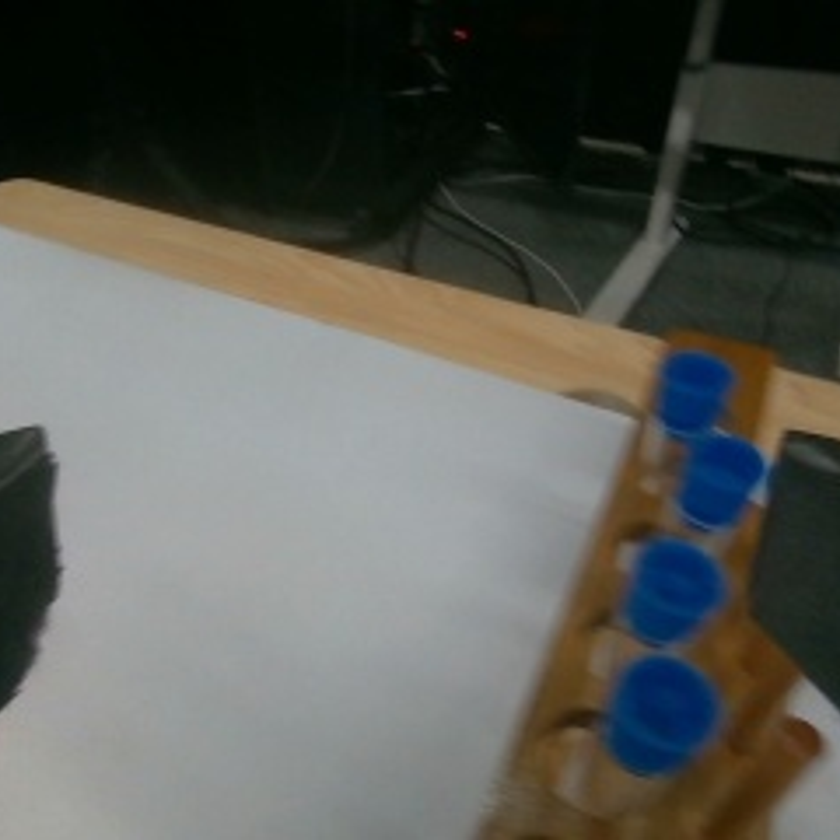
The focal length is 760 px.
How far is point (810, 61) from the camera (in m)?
1.538
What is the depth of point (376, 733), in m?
0.252
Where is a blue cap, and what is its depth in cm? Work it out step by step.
Pixel: (663, 708)
Opposite edges: (633, 772), (687, 666)
Span in pixels = √((687 - 633)² + (772 - 666)²) = 119 px
Physical span ≈ 2.0 cm
Distance from the camera = focal length · physical span / span in pixels = 760 · 2.0 / 119 = 12.8 cm
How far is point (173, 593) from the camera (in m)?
0.302
